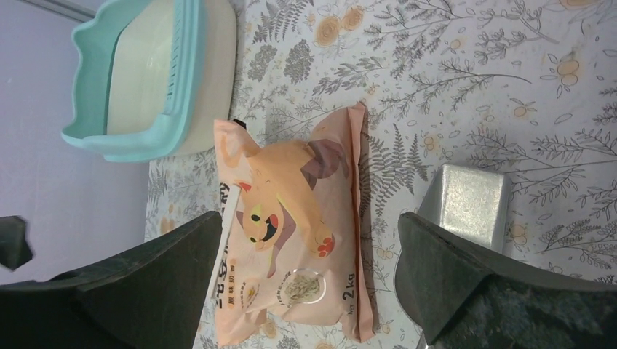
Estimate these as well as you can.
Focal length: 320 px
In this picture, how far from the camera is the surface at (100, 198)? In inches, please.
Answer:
Roughly 30.2 in.
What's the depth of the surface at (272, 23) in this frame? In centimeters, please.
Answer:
Depth: 49.4 cm.
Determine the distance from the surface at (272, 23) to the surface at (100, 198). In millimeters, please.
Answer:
approx 608 mm
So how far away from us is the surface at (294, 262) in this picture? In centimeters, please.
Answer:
Somewhere near 30.8 cm.
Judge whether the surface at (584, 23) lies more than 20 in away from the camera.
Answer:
nope
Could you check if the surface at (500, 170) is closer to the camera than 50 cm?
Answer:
yep
